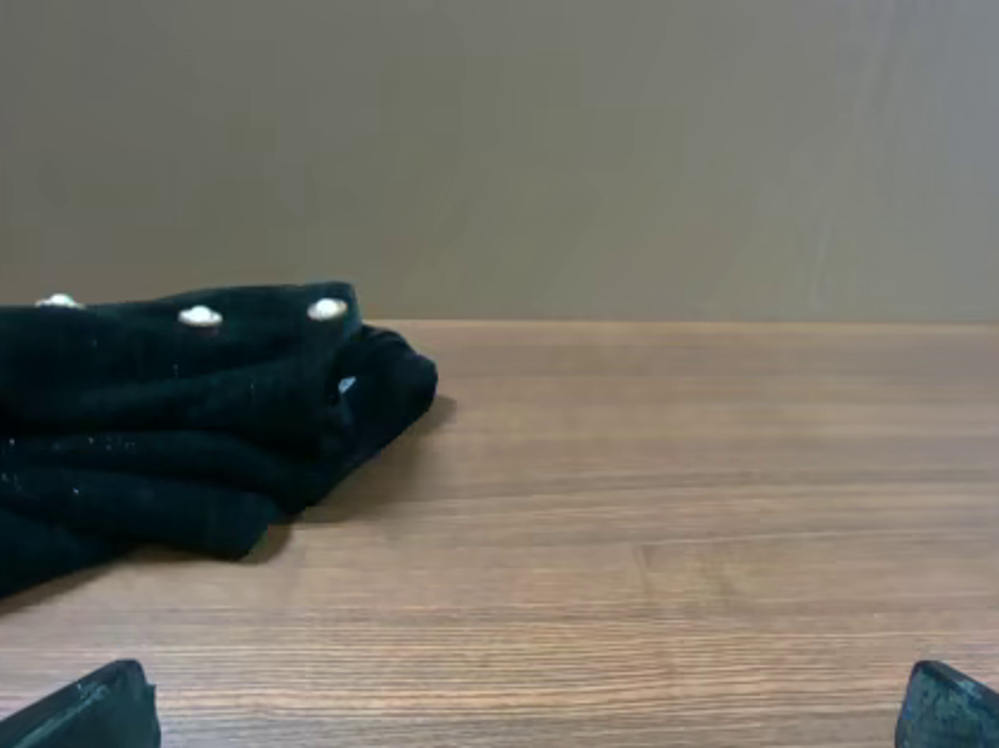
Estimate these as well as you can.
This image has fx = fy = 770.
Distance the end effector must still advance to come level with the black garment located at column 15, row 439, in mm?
It's 233 millimetres.
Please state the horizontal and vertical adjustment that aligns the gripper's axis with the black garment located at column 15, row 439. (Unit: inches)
It's 9.1 inches left and 3.2 inches down.
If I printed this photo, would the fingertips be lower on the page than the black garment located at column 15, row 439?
Yes.
